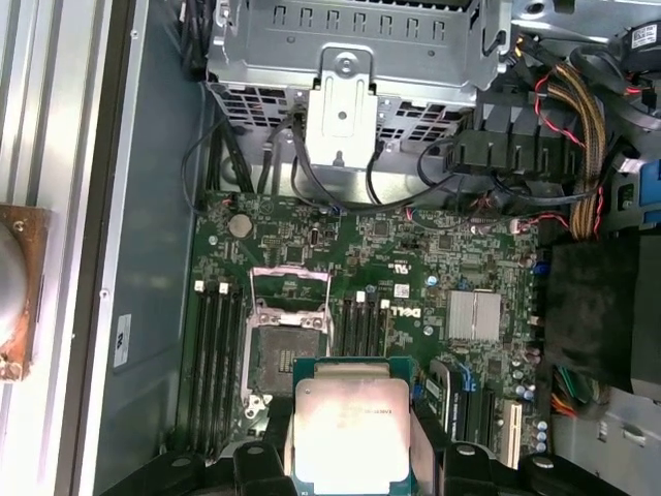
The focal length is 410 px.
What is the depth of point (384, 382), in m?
0.16
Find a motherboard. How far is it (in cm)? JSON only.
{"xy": [294, 279], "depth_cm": 35.9}
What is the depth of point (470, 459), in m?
0.11
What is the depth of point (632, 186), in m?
0.29
